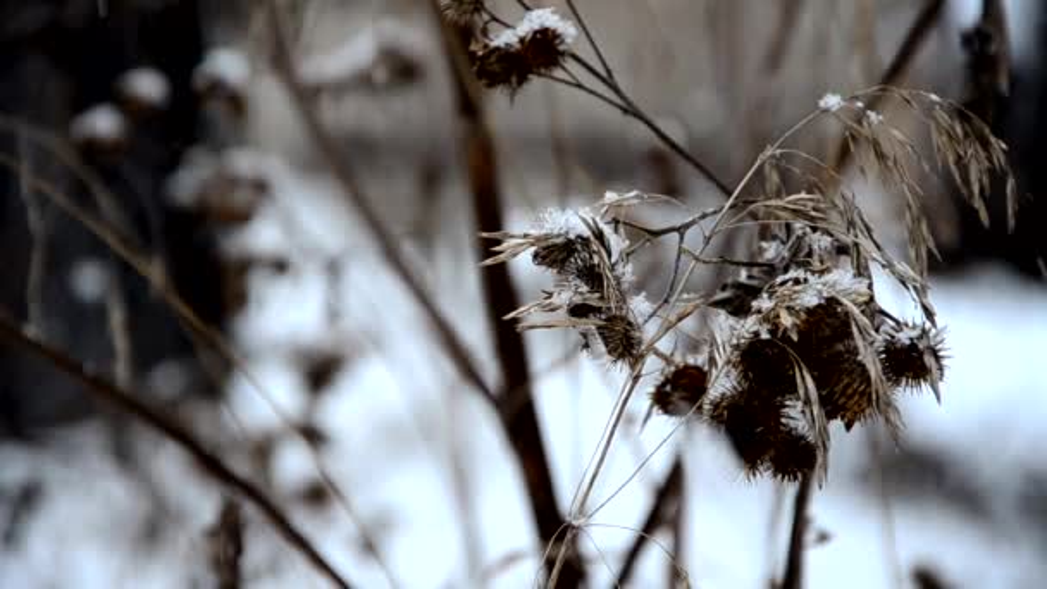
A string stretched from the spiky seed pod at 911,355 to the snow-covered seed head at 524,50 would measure 6 in.
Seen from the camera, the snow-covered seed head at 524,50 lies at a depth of 19 in.
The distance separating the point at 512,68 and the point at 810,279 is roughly 5 in.
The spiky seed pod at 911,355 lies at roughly 17 in from the camera.
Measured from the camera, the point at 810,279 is 17 in away.
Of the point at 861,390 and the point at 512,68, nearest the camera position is the point at 861,390.
